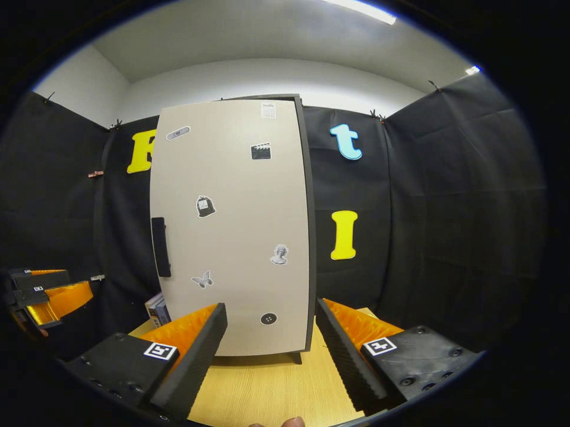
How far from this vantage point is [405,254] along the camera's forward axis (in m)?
0.92

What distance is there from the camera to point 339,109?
106.2 cm

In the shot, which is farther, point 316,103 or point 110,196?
point 316,103

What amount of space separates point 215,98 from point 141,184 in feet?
2.40

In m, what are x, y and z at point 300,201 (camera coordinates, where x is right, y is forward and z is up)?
(0.033, 0.401, 0.029)

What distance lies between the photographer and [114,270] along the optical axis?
0.56 metres

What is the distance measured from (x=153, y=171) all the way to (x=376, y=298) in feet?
4.60

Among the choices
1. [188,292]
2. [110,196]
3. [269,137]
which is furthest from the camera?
[110,196]

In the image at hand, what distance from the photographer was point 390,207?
1.07 m

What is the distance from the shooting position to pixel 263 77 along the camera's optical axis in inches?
40.59

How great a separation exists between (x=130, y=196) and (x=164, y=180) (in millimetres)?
572

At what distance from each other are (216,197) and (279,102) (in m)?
0.31

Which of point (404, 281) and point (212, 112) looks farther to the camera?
point (404, 281)

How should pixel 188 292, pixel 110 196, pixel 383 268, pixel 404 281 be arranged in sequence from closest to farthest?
1. pixel 188 292
2. pixel 110 196
3. pixel 404 281
4. pixel 383 268

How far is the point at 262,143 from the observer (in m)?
0.38

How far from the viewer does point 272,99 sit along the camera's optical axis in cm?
41.6

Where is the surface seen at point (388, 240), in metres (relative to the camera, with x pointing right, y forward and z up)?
(0.658, 1.068, -0.187)

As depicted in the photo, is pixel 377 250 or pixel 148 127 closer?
pixel 148 127

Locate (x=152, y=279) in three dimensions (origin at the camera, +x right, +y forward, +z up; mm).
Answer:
(-598, 664, -346)

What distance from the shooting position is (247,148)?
1.218 feet

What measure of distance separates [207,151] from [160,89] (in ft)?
3.42

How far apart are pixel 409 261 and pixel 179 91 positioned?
1.79 metres

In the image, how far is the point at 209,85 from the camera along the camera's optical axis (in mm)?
876
